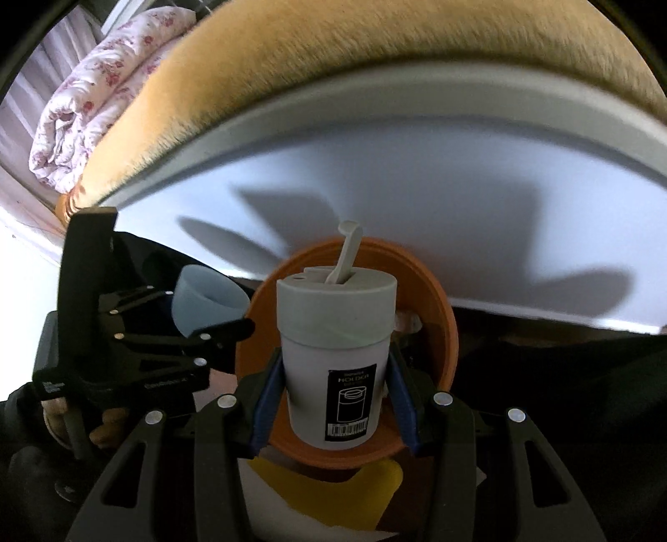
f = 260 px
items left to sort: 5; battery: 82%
> how far past the grey flip-top lid at (336, 334) is pixel (315, 237), depth-wise
~8.4 in
> how far away is pixel (480, 247) from the camera in this shot
~8.7 in
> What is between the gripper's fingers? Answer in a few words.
A white container with a black label
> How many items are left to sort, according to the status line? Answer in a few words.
5 items
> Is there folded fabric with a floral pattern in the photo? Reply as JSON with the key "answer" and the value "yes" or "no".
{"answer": "yes"}
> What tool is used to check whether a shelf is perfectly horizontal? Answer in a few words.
A spirit level
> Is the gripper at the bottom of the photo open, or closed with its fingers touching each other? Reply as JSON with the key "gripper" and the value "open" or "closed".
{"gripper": "open"}
